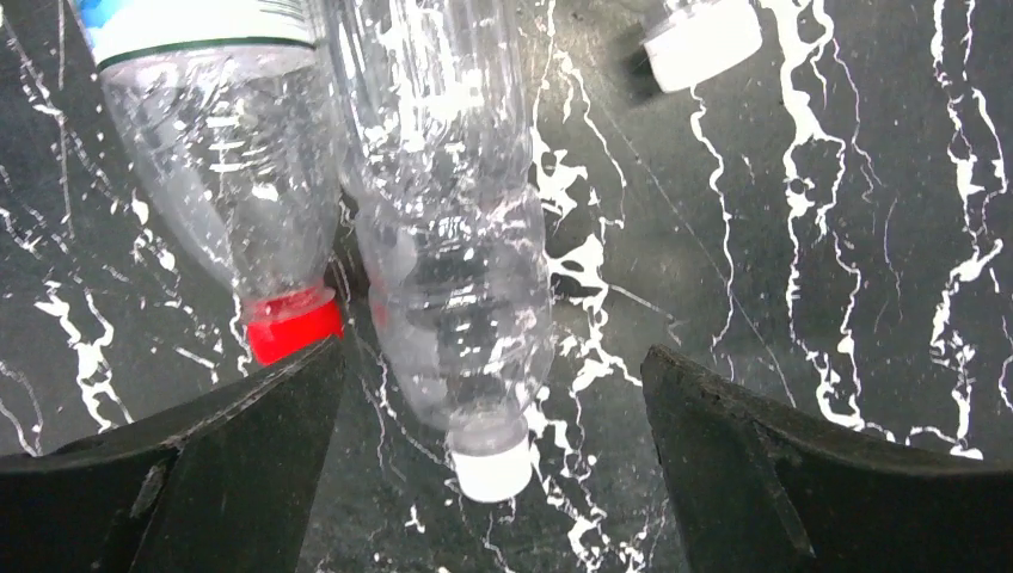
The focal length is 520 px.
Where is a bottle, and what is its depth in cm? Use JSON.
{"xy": [220, 106], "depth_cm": 14.7}
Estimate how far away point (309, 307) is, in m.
0.182
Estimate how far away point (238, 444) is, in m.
0.091
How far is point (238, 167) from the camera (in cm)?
15.8
